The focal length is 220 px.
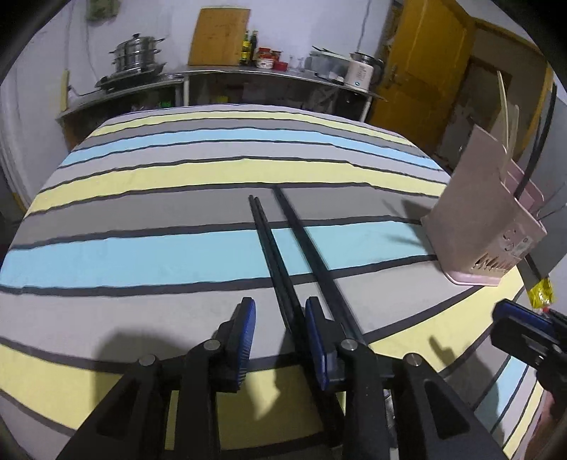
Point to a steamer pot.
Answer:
[136,57]

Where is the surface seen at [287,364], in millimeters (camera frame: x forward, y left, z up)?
(110, -4, -66)

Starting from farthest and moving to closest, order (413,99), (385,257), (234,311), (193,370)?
(413,99) > (385,257) > (234,311) > (193,370)

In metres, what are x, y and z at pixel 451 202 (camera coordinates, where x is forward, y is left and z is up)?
(0.173, -0.180, 0.047)

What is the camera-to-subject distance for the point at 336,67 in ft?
3.148

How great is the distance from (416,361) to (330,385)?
0.111 feet

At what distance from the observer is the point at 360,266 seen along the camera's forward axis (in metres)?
0.160

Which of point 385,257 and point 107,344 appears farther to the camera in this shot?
point 385,257

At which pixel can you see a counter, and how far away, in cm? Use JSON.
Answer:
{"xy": [248, 73], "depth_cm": 74.9}

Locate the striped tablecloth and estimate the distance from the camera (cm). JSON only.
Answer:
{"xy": [142, 255], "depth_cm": 13.4}

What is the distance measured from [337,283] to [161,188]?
176 millimetres

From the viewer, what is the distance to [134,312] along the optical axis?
109 millimetres

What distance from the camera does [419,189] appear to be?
273mm

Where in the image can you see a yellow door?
[425,71]

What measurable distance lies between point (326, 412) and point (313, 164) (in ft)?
0.804

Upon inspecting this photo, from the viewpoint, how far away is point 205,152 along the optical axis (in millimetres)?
230

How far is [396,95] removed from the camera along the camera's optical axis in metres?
1.033

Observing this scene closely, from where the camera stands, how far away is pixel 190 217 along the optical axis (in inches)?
6.44

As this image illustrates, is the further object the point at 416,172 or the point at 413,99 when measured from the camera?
the point at 413,99

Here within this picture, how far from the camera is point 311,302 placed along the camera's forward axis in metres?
0.110

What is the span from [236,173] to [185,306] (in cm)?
14.4
